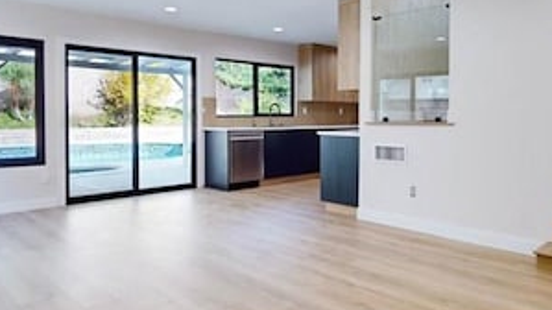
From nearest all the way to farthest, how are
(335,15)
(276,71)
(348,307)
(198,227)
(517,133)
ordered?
(348,307), (517,133), (198,227), (335,15), (276,71)

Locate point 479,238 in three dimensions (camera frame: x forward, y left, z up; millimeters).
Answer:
(4064, -1767, -714)

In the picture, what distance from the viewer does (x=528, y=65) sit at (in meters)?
3.69

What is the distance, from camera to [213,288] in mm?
3227

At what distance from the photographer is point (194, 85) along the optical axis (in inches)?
302

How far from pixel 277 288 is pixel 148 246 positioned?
1.58 m

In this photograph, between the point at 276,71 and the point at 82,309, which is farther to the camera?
the point at 276,71

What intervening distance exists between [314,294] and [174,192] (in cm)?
451

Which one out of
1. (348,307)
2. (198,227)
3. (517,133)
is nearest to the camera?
(348,307)

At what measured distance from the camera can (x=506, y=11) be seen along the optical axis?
12.4 feet

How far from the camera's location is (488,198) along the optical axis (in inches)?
158

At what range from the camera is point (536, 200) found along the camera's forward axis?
3.70 meters

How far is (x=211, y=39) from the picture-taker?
25.5ft

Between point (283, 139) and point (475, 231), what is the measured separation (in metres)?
4.35

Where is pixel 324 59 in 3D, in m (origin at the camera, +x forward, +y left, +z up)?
(8.84, -0.94, 1.79)

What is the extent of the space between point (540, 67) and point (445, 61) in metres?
0.95

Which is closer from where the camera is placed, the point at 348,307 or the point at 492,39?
the point at 348,307

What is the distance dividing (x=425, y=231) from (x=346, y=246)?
2.91ft

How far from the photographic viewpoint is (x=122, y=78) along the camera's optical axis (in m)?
6.94

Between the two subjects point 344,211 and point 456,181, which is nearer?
point 456,181

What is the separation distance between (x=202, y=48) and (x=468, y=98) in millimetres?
4693

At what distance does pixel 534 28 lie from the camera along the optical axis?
3631mm

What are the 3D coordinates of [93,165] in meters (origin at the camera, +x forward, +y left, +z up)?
(6.83, 2.38, -0.10)
